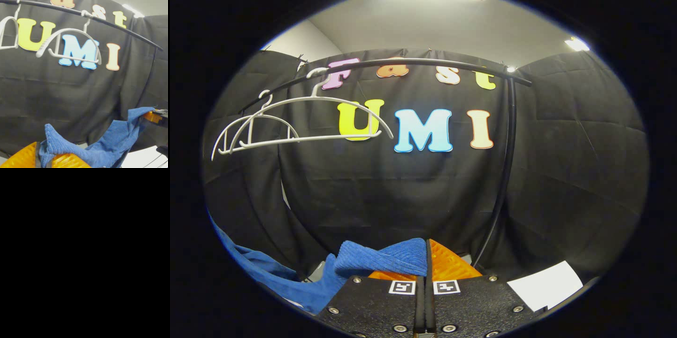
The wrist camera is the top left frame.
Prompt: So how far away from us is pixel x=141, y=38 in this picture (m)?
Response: 0.498 meters

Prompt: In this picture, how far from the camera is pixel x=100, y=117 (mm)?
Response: 1414 millimeters

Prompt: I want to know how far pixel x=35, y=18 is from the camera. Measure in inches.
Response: 35.7 inches

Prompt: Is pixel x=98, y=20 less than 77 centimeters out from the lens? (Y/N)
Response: Y

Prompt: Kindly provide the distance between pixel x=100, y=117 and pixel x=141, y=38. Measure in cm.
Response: 112.7 centimeters

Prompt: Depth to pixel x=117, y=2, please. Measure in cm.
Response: 124.2 centimeters

